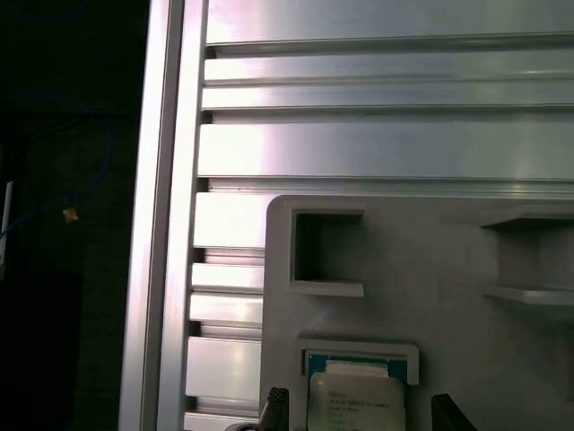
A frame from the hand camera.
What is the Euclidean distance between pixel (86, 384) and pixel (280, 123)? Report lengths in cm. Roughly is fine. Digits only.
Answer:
122
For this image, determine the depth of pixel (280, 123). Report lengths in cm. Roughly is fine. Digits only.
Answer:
19
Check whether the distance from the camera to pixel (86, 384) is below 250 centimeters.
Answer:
Yes
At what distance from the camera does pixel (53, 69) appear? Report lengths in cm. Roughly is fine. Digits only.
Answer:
115
